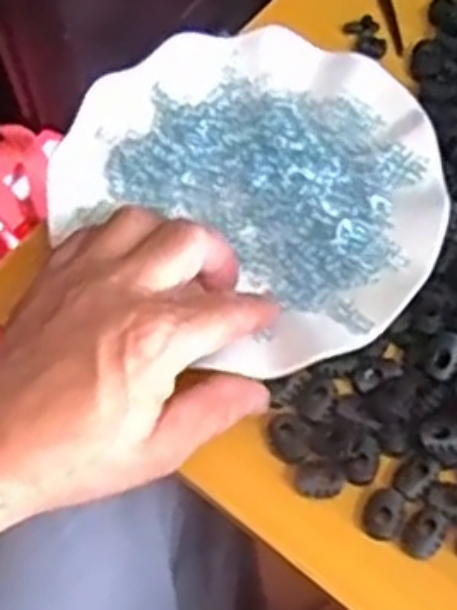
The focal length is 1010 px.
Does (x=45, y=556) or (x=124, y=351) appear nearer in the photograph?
(x=124, y=351)

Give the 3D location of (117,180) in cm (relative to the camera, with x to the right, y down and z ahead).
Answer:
(-5.4, -6.0, 49.8)

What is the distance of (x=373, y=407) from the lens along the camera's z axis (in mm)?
450

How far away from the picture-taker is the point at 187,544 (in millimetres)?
541

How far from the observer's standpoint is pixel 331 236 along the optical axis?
0.478 metres

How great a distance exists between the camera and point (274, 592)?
887 millimetres

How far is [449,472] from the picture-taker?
0.442 metres

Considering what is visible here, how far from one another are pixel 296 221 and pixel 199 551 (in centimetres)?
19.4

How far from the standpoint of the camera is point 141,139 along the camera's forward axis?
507mm

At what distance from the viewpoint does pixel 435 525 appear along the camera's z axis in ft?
1.389

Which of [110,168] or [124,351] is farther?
[110,168]

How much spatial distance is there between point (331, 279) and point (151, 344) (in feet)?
0.387

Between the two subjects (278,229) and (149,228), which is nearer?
(149,228)

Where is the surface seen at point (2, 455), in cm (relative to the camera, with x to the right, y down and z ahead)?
(-8.4, 5.6, 37.6)

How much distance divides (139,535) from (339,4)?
12.03 inches

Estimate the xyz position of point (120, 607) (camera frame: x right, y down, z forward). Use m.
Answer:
(-0.053, 0.148, 0.484)

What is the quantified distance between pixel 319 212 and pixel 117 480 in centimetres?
16.7

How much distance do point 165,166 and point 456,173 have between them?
0.141m

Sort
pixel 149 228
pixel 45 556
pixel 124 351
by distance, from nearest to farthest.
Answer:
pixel 124 351 → pixel 149 228 → pixel 45 556

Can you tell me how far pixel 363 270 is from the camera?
46.6 cm

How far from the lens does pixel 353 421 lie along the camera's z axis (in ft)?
1.462

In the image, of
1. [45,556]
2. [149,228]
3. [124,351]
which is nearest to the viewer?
[124,351]

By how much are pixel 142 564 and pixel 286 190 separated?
0.646ft
